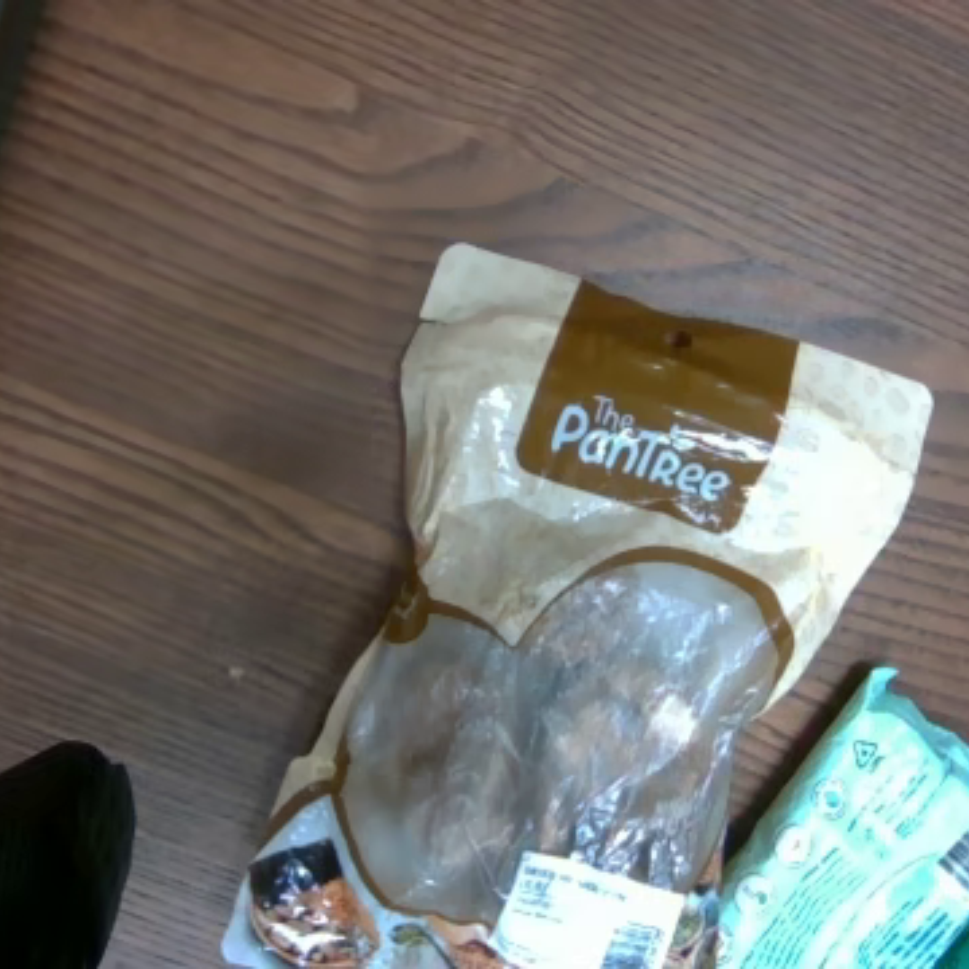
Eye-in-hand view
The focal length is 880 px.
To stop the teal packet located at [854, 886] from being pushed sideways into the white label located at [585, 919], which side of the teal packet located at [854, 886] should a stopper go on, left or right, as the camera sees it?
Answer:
left
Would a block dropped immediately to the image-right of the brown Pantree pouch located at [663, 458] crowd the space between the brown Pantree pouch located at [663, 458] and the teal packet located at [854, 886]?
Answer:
yes
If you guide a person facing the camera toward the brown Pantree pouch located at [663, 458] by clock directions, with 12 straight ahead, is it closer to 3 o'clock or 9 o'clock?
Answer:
9 o'clock
